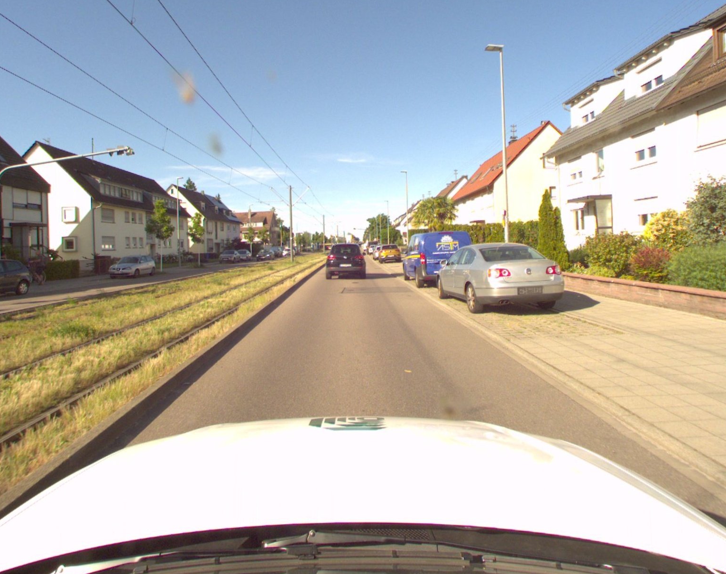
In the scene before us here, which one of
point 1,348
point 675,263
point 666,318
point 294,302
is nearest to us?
point 1,348

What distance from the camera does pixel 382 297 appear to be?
1331 cm

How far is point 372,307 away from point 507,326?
386 cm

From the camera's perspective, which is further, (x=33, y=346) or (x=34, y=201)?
(x=34, y=201)

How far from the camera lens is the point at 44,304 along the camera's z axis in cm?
1408

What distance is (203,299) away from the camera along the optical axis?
42.3ft

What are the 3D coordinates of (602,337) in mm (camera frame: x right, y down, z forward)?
(3525, 701, 7120)

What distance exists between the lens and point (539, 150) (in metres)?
36.8

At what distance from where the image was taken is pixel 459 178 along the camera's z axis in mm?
67782

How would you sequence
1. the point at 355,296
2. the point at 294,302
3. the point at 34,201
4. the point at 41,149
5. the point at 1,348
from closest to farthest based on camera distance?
1. the point at 1,348
2. the point at 294,302
3. the point at 355,296
4. the point at 34,201
5. the point at 41,149

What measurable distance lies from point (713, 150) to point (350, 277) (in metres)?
14.5

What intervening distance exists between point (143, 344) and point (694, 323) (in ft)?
28.7

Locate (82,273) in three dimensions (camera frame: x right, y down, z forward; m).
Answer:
(-20.61, -1.02, 32.64)

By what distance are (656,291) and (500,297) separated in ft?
10.8

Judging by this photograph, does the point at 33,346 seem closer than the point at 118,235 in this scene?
Yes

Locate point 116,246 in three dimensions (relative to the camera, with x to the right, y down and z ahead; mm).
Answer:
(-24378, -3921, 43959)

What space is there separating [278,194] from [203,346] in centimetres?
3667

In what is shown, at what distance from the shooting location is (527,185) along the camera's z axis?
1457 inches

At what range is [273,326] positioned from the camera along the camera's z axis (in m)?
8.90

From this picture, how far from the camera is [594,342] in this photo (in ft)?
22.4

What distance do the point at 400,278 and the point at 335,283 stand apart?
3730 millimetres

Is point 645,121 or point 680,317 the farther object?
point 645,121

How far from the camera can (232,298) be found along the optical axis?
13.4 meters
